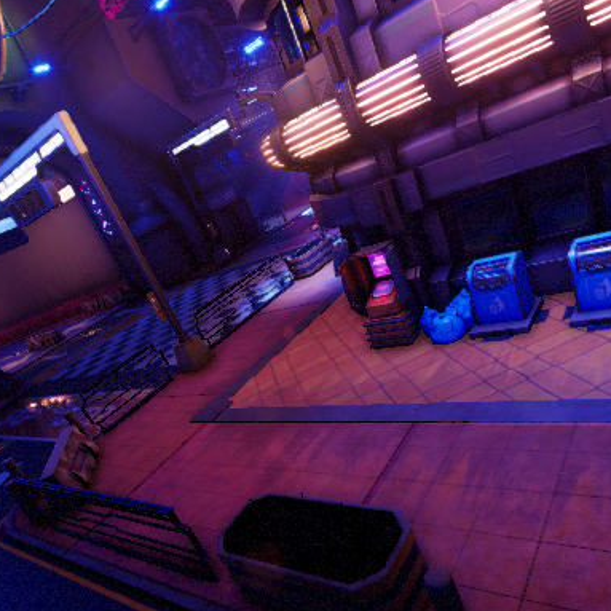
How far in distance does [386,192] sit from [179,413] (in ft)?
22.2

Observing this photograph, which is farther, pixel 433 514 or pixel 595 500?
pixel 433 514

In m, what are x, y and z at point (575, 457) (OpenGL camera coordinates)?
(3.07, -1.77, -5.77)

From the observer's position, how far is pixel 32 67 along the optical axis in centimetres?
2854

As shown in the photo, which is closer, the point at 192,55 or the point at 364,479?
the point at 364,479

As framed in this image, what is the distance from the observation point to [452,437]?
697 cm

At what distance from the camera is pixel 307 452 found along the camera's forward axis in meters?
8.08

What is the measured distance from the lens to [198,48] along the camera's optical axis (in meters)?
30.9

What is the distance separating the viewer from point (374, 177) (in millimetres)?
11128

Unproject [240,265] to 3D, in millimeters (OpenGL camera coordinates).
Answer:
(-3843, 2063, -29978)

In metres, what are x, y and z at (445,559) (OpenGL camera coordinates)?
(1.47, -2.68, -5.07)

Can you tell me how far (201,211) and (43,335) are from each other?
13417 mm

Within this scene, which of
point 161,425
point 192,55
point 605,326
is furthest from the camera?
point 192,55

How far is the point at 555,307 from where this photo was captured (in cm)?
938

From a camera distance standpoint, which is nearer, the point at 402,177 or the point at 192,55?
the point at 402,177

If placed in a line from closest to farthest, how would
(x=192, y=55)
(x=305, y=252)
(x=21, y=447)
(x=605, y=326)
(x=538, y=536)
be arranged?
1. (x=538, y=536)
2. (x=605, y=326)
3. (x=21, y=447)
4. (x=305, y=252)
5. (x=192, y=55)

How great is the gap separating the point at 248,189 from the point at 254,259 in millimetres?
23990

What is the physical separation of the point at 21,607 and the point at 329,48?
1075 cm

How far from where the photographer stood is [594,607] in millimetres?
4062

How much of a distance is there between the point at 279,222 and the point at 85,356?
17913 mm

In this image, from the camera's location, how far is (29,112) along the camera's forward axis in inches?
1131

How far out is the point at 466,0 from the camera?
878 centimetres

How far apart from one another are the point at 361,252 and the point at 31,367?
24.7m
